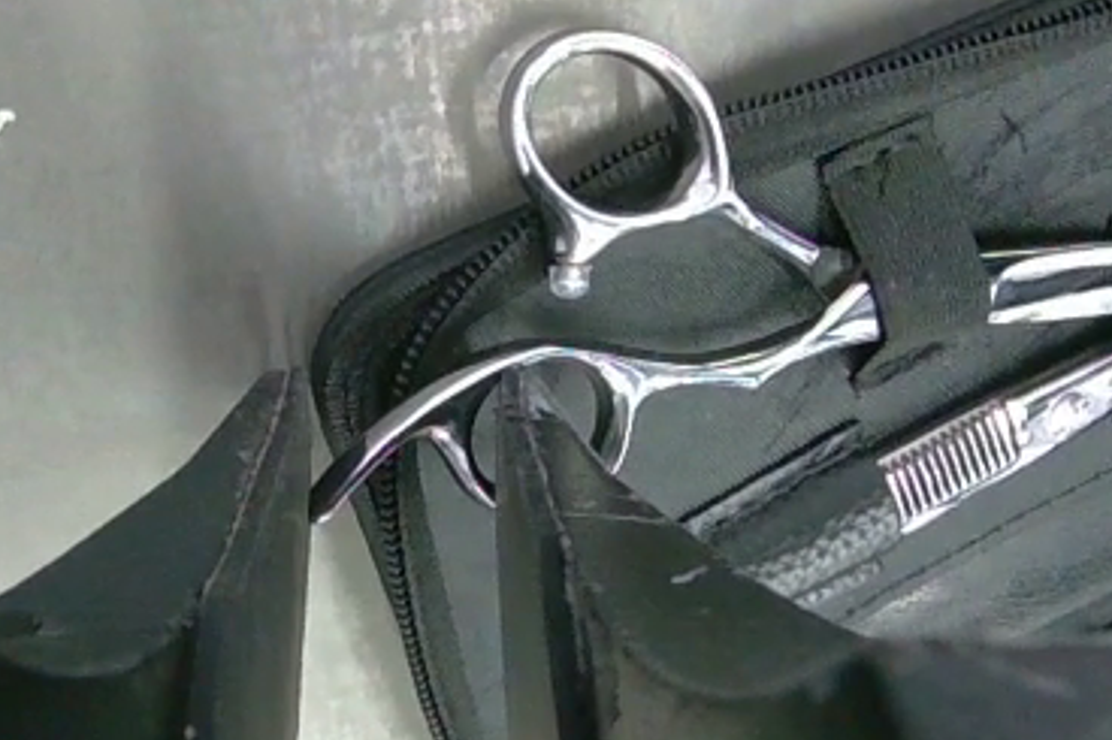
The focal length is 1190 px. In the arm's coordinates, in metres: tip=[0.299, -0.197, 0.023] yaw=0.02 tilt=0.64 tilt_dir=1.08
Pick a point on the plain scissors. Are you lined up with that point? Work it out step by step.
Plain scissors: pixel (1028, 279)
Spot straight below the gripper: (392, 389)
Offset right in the picture ≈ 0.097 m
Offset up in the picture ≈ 0.006 m
Picture right, in the arm's axes = (cos(yaw), sin(yaw)) = (cos(0.02), sin(0.02)) = (1.000, 0.020)
Picture up, in the arm's axes = (-sin(yaw), cos(yaw)) = (-0.020, 1.000)
Move = offset right × picture right + offset up × picture up = 0.097 × (1.000, 0.020) + 0.006 × (-0.020, 1.000) = (0.097, 0.008) m
New position = tip + move = (0.299, -0.197) + (0.097, 0.008) = (0.396, -0.189) m
Length of the move = √(0.097² + 0.008²) = 0.097 m
Lined up (within 0.02 m)? 0.097 ≥ 0.02, so no
